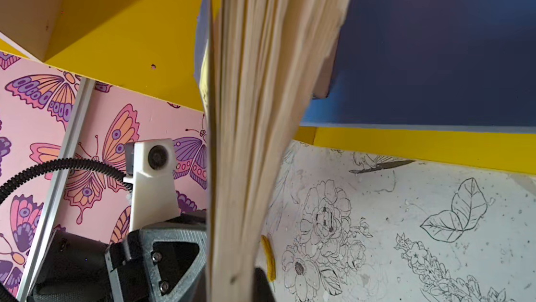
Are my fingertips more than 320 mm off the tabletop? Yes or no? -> no
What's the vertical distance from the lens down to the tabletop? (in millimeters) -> 293 mm
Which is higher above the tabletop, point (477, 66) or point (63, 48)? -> point (63, 48)
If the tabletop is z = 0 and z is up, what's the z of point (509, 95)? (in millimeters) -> 142 mm
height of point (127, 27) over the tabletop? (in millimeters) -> 314 mm
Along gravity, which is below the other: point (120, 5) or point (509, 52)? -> point (509, 52)
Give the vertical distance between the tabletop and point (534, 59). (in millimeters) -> 143 mm
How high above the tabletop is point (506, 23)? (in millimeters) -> 143 mm
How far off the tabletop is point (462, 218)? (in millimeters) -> 0 mm
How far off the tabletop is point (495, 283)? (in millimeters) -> 0 mm
